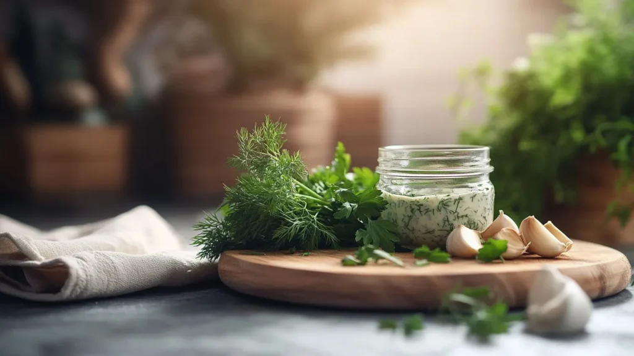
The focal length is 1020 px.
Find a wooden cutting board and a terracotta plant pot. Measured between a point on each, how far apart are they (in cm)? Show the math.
Wooden cutting board: at (412, 279), depth ~ 61.4 cm
Terracotta plant pot: at (234, 113), depth ~ 132.2 cm
Difference across the image ~ 21.8 cm
Depth difference = 132.2 - 61.4 = 70.8 cm
Total distance = sqrt(difference across the image**2 + depth difference**2) = sqrt(21.8**2 + 70.8**2) = 74.1 cm
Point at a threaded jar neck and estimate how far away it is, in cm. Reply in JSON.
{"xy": [433, 161], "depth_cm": 70.4}
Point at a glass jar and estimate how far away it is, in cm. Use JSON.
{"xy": [434, 190], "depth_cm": 70.2}
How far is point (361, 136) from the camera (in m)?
1.535
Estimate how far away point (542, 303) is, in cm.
58.4
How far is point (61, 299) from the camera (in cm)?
64.5
